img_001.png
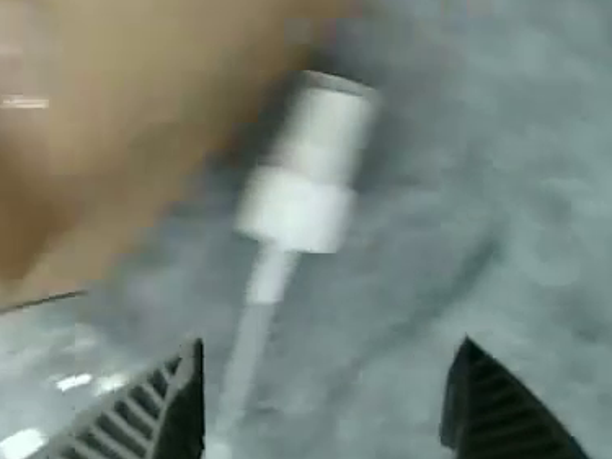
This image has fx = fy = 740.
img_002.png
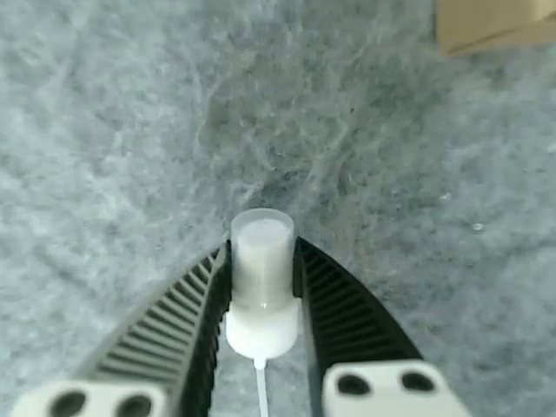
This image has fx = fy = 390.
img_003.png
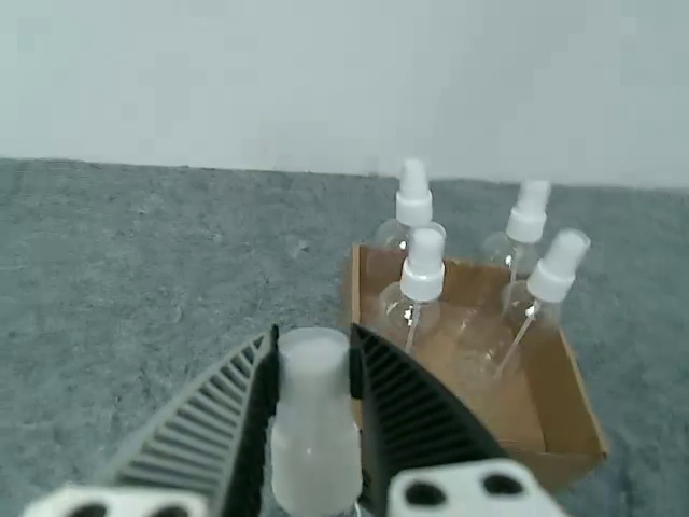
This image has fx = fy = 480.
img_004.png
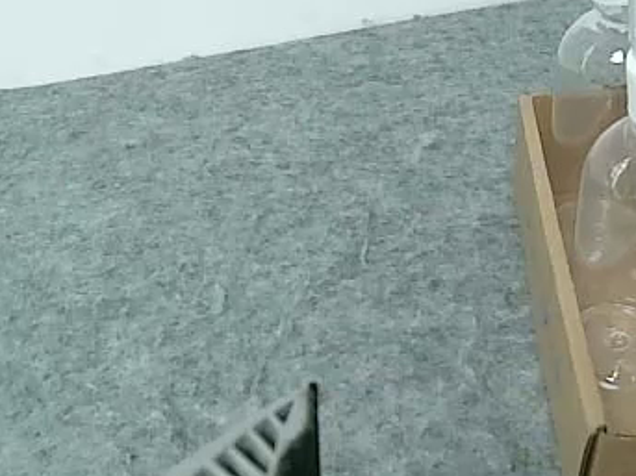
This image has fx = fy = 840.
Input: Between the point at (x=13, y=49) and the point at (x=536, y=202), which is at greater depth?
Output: The point at (x=13, y=49).
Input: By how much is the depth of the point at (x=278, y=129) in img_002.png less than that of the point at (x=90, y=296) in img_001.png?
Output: 2.8 in.
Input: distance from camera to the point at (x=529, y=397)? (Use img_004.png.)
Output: ~12.7 in.
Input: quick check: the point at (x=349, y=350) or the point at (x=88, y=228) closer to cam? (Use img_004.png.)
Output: The point at (x=349, y=350).
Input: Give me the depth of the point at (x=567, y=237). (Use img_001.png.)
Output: ~7.2 in.
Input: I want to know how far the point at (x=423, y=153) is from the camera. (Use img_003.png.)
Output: ~24.8 in.
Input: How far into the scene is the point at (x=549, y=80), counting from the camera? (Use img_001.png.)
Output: ~7.2 in.
